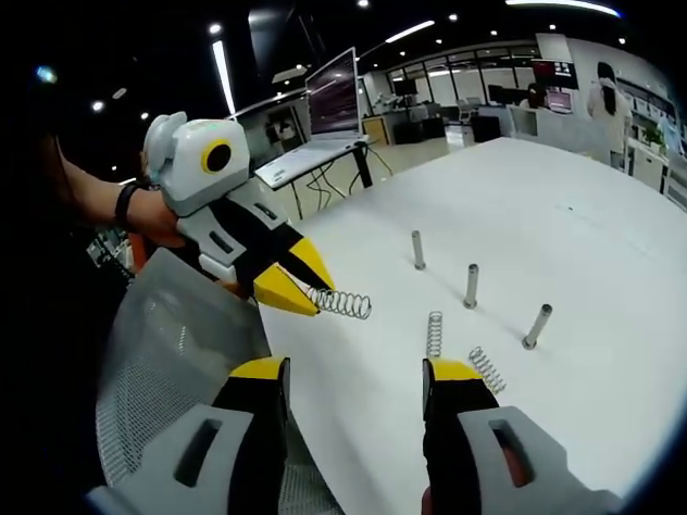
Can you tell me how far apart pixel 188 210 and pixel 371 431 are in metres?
0.24

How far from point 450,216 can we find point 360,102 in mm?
332

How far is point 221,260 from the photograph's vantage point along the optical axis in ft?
0.48

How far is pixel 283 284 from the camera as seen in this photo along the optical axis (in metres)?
0.15

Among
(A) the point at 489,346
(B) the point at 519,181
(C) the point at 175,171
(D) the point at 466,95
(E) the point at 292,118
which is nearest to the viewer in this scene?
(C) the point at 175,171

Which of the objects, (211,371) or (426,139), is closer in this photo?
(211,371)

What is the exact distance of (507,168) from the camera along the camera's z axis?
19.87 inches

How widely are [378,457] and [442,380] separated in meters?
0.13

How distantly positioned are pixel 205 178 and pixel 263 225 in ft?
0.20

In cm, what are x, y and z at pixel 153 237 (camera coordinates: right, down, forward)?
(-20.3, -2.2, 18.3)

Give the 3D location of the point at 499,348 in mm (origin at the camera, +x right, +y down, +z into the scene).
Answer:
(157, 91, 180)

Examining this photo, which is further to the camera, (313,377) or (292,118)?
(292,118)

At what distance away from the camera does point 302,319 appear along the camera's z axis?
30.4cm

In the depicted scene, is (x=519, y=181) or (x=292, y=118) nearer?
(x=519, y=181)

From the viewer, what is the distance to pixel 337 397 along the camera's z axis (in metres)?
0.20

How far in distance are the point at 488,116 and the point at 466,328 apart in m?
4.87

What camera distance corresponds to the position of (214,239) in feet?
0.51

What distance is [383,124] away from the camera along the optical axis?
4381mm

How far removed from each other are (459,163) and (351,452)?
75.6 centimetres

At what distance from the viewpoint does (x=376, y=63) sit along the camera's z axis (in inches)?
169.00

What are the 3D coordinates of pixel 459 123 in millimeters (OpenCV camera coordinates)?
(2542, -3013, 4023)

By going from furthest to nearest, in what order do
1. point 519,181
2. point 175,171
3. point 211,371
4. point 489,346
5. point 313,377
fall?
point 519,181
point 211,371
point 313,377
point 489,346
point 175,171

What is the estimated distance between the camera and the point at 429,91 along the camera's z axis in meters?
4.17
